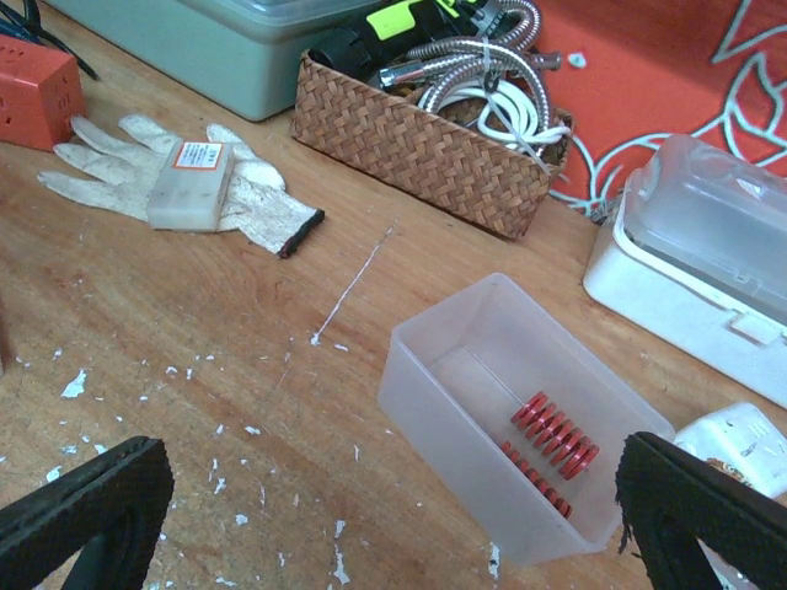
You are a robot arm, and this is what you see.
The sideways and vertical offset from the gripper's axis to the orange socket cube is 26.2 centimetres left and 4.4 centimetres up.
Along where the gripper points, the separation between its tips and the orange socket cube is 29.9 centimetres.
The fingertips would come level with the glove after a forward move of 30.3 centimetres.
The gripper-frame move from the fingertips to the woven basket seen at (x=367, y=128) is 2.9 centimetres left, 0.9 centimetres up and 39.6 centimetres forward.
To be level with the red large spring seen at (x=539, y=418), the gripper must still advance 17.0 centimetres.
